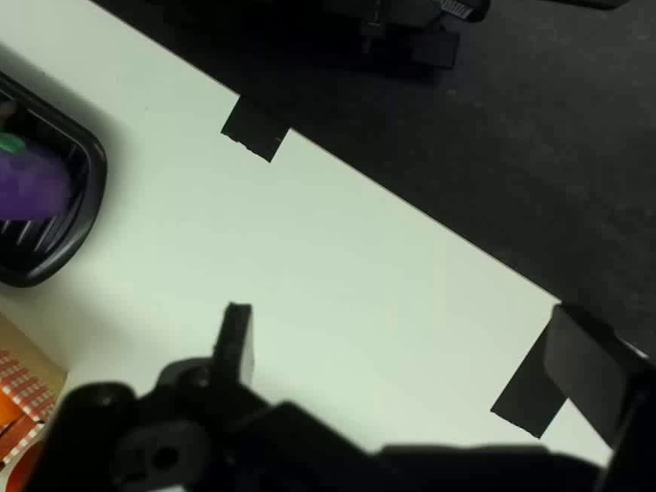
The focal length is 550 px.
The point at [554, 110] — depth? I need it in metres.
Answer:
Roughly 1.239 m
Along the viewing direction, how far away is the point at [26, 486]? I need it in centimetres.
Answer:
Roughly 8.3 cm
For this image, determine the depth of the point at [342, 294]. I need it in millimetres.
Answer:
Roughly 483 mm
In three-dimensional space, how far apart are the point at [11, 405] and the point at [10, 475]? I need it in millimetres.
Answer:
Roughly 74 mm
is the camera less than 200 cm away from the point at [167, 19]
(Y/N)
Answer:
Y
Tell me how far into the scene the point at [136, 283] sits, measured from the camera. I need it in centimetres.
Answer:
Roughly 48.5 cm
